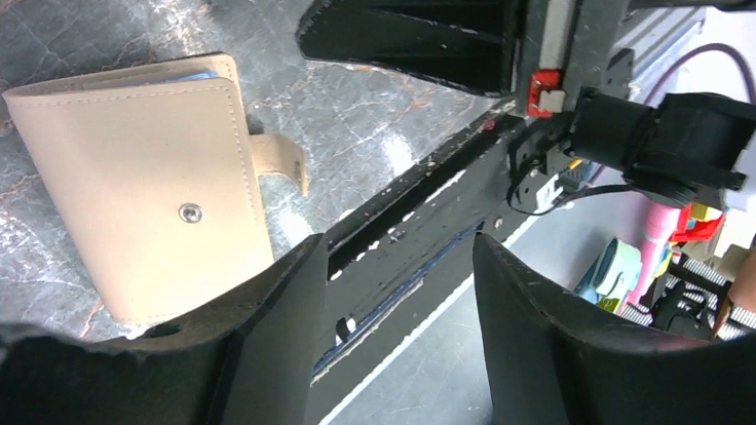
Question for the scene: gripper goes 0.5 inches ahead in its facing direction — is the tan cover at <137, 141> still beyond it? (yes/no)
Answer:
yes
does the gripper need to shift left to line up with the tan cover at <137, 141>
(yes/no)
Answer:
yes
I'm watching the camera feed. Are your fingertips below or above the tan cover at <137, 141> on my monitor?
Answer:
below
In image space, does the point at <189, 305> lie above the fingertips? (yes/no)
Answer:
no
